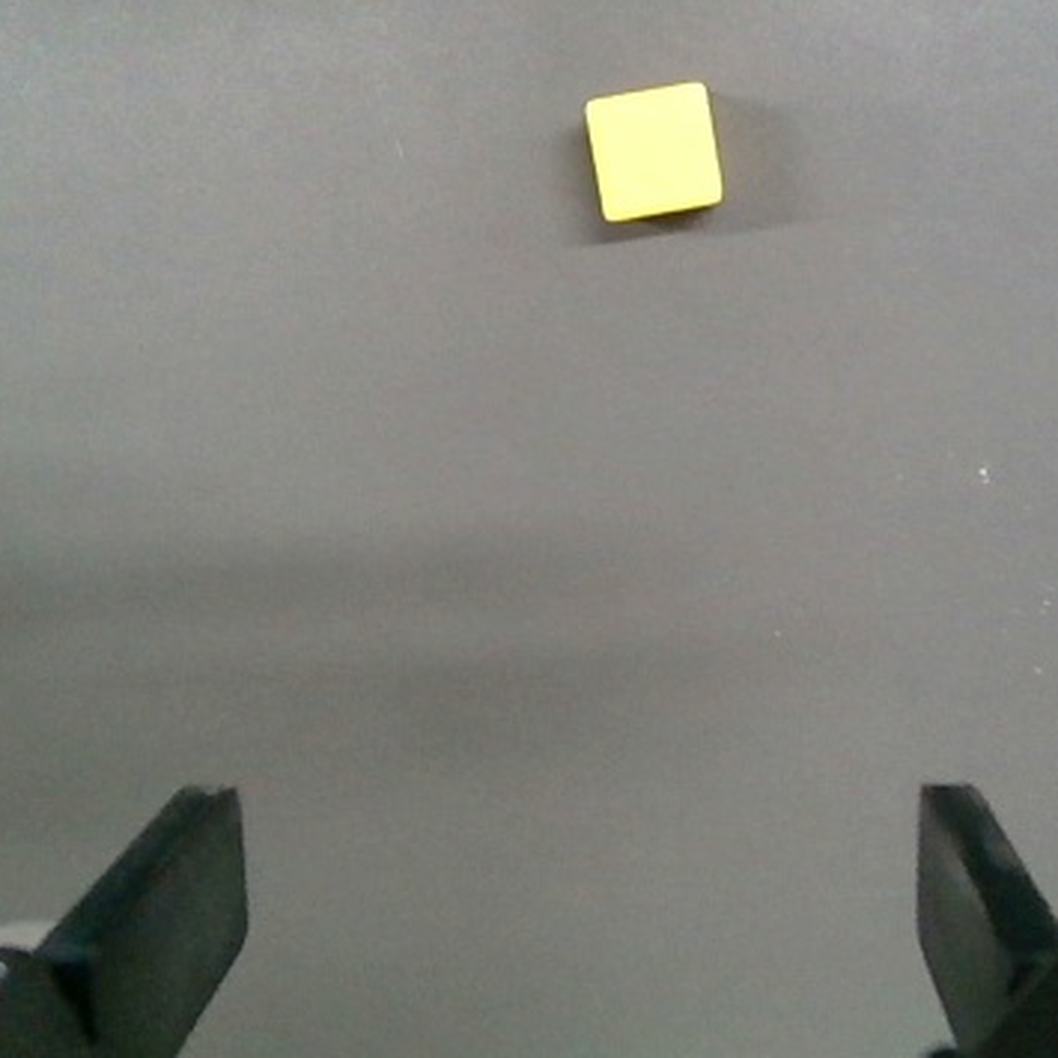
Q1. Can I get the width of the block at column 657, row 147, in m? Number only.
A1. 0.048

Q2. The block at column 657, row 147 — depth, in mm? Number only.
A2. 467

